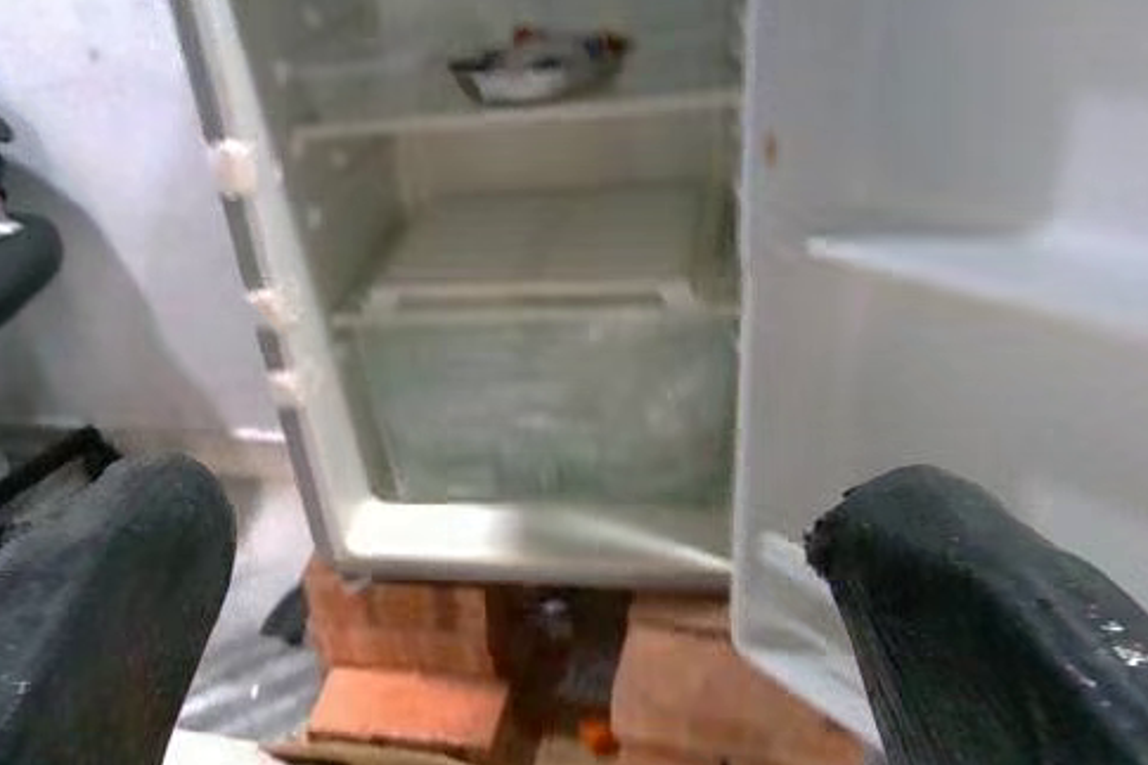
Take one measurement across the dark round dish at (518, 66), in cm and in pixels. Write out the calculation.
Real size ≈ 14.4 cm
Edge pixels: (448, 66), (623, 66)
Apparent size = 623 - 448 = 175 px
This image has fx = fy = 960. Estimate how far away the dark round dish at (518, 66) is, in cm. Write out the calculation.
Depth = focal length * real size / apparent size = 960 * 14.4 / 175 = 79.0 cm
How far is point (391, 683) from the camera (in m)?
1.042
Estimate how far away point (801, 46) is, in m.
0.503
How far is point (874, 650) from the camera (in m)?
0.092
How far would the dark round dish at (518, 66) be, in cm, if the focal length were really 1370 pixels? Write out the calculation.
Depth = focal length * real size / apparent size = 1370 * 14.4 / 175 = 112.7 cm
